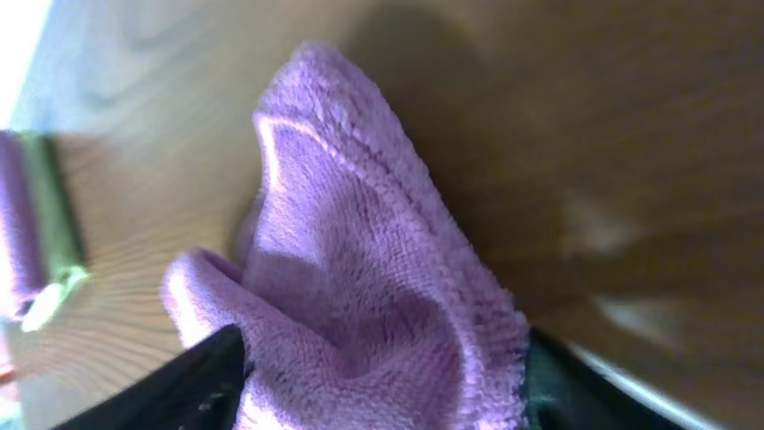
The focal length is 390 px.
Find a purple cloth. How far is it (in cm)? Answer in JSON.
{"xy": [22, 275], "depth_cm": 31.6}
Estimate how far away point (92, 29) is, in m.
0.266
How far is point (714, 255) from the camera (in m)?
0.079
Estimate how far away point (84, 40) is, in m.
0.278
